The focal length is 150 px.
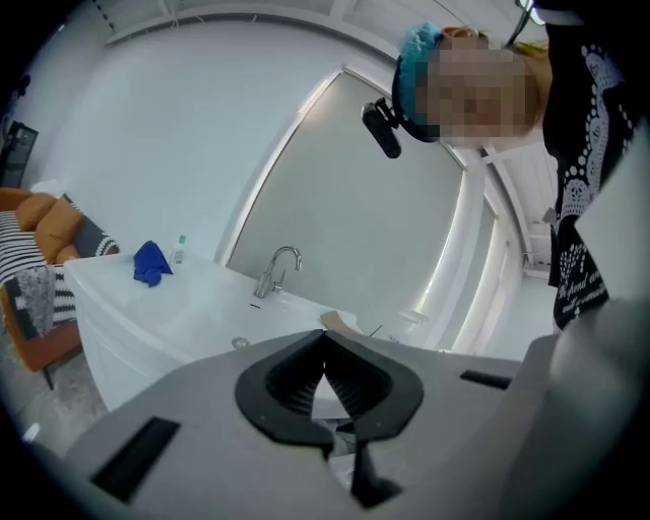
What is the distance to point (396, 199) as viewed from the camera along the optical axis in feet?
3.410

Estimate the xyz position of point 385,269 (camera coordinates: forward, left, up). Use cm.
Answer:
(108.4, -46.1, -9.9)

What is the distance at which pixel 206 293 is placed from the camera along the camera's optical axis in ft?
1.554

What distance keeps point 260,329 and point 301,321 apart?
18.4cm

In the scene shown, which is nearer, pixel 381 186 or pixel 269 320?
pixel 269 320

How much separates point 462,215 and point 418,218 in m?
0.617

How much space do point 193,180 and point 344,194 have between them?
2.797ft

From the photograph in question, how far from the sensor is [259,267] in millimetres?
854

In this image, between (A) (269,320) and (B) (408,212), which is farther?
(B) (408,212)

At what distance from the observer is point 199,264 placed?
58.1 centimetres

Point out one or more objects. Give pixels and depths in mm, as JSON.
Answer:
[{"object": "faucet", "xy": [263, 285], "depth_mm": 619}, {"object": "white counter", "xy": [194, 304], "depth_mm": 381}]

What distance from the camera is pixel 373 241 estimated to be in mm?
1027

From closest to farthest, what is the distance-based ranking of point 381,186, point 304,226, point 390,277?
point 304,226, point 381,186, point 390,277

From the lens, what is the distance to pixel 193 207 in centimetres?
58.0

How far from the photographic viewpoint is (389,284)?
1.111 m

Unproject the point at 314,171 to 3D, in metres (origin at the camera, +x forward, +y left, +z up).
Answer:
(0.875, 0.053, 0.526)

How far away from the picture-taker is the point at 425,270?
3.957 ft

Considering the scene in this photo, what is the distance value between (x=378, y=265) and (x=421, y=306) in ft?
2.273
